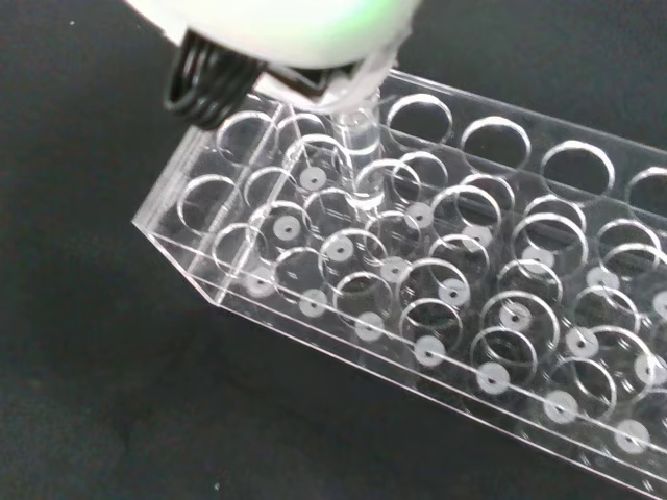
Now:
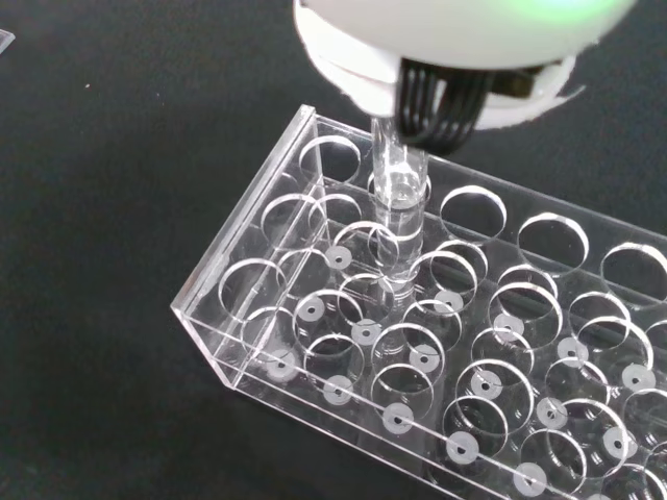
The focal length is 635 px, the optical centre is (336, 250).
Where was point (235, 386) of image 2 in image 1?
[218, 303]
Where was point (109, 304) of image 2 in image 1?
[99, 231]
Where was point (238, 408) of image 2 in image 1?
[223, 324]
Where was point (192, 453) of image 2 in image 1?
[179, 364]
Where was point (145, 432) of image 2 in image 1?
[136, 347]
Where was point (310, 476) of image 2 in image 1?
[288, 380]
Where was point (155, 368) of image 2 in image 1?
[144, 288]
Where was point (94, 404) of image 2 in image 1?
[89, 323]
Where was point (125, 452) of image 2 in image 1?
[119, 365]
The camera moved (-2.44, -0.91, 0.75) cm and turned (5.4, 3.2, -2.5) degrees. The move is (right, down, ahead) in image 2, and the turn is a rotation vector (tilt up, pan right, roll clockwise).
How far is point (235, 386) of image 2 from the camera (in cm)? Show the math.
Match in image 1: (218, 303)
Lens distortion: small
With the camera's turn undone = (218, 303) rotated by (-5.4, -3.2, 2.5) degrees = (176, 359)
Disparity in x = 176 - 235 = -59 px
Pixels from centre = 176 - 336 = -160 px
Depth = (focal length * move right - pixels from centre * move ahead) / disparity = (635 * (-2.44) - (-160) * 0.75) / (-59) = (-1549.4 - (-120)) / (-59) = -1429.4 / (-59) = 24.2 cm
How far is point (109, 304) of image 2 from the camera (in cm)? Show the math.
Match in image 1: (99, 231)
Lens distortion: small
With the camera's turn undone = (99, 231) rotated by (-5.4, -3.2, 2.5) degrees = (57, 280)
Disparity in x = 57 - 109 = -52 px
Pixels from centre = 57 - 336 = -279 px
Depth = (focal length * move right - pixels from centre * move ahead) / disparity = (635 * (-2.44) - (-279) * 0.75) / (-52) = (-1549.4 - (-209.25)) / (-52) = -1340.15 / (-52) = 25.8 cm
